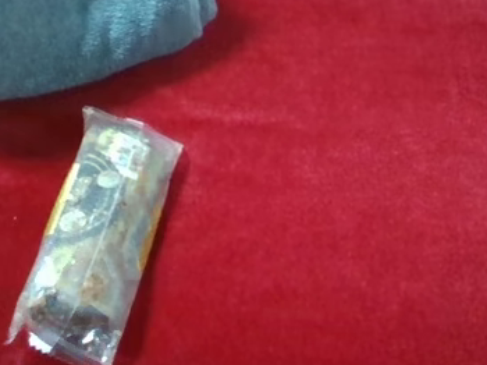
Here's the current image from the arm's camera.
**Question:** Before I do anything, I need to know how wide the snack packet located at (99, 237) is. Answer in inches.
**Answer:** A gripper closing on the snack packet located at (99, 237) needs an opening of about 2.0 in.

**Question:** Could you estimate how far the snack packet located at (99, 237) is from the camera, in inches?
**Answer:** Measured from the camera, the snack packet located at (99, 237) is 15.9 in away.

